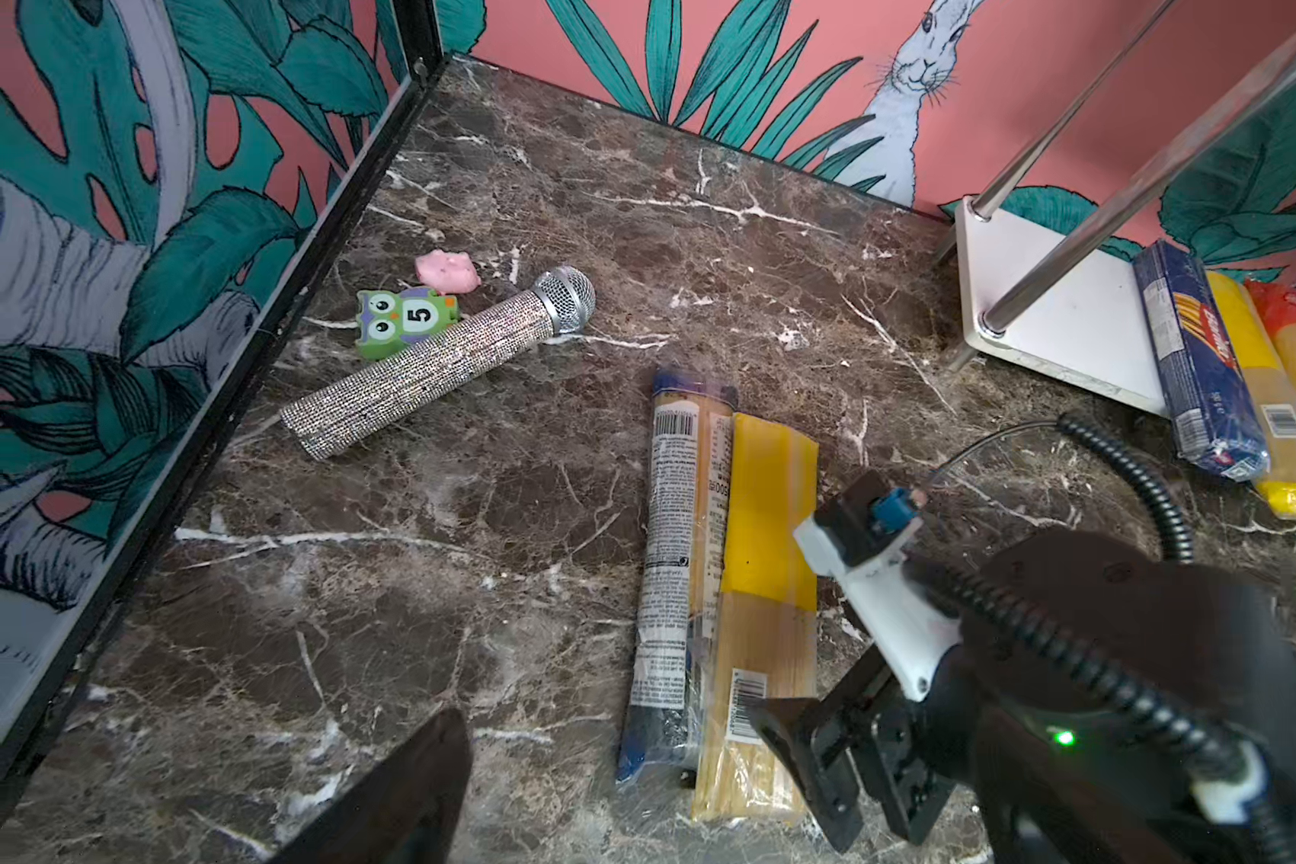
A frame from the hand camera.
- distance from camera to the Barilla box: 50.1 cm
- the owl toy or the glittery microphone farther away: The owl toy
- d(the Barilla box near [1206, 395], the glittery microphone near [347, 411]): 74.2 cm
